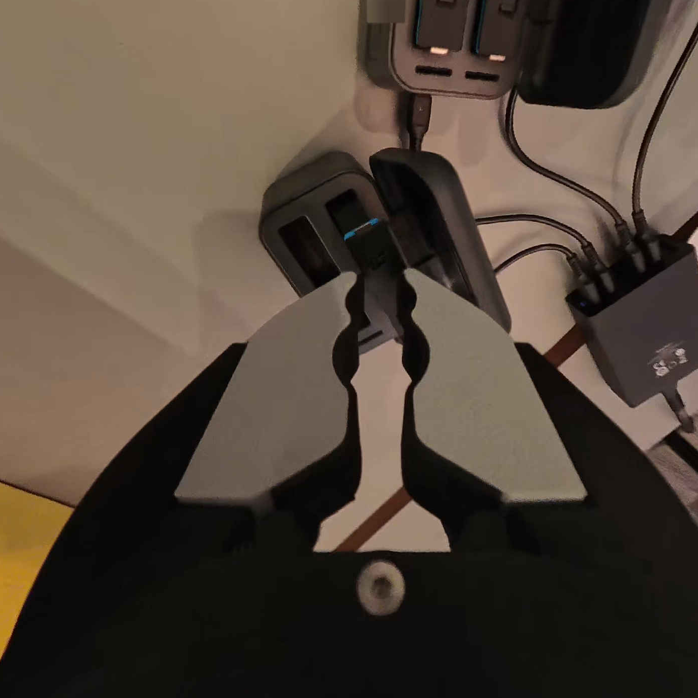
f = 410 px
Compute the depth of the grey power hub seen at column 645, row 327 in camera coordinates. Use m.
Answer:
~0.231 m
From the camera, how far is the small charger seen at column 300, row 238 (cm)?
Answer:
~15.1 cm
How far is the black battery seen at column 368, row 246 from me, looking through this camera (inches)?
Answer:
~6.0 in
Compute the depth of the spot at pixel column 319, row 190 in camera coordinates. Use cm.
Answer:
~13.9 cm
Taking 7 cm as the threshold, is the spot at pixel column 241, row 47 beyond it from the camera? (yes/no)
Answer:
yes
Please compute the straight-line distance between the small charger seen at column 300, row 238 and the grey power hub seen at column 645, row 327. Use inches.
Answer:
~8.5 in
